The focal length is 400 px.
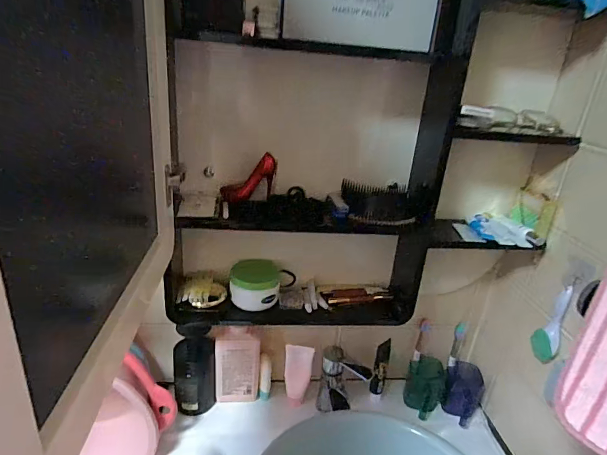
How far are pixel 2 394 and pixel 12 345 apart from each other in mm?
26

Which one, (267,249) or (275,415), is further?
(267,249)

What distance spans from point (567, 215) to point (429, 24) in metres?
0.399

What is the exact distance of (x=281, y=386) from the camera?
2.974ft

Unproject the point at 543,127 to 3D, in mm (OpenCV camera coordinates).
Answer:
(426, -178, 709)

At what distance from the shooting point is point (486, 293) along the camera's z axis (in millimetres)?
882

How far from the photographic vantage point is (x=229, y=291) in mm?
766

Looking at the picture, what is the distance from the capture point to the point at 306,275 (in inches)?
40.19

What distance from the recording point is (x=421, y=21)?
0.630 m

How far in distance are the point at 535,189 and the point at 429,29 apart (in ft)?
1.167

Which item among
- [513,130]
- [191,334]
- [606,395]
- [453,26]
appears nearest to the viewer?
[606,395]

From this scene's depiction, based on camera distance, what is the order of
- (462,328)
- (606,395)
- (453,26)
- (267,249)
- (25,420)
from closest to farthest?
1. (25,420)
2. (606,395)
3. (453,26)
4. (462,328)
5. (267,249)

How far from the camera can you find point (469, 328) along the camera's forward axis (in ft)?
2.987

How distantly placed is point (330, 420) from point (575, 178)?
0.587 meters

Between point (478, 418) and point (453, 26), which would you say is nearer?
point (453, 26)

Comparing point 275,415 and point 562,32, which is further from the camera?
point 275,415

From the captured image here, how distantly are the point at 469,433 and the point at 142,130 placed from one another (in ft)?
2.850

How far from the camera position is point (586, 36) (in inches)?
26.35

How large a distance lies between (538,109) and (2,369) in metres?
0.877

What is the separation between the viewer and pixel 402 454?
2.262 ft

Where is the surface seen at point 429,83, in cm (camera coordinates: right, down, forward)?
(21.9, -25.1, 69.7)

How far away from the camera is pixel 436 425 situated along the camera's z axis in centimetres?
88.4

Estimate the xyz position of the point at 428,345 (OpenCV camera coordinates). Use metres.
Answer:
(0.293, 0.275, 0.935)
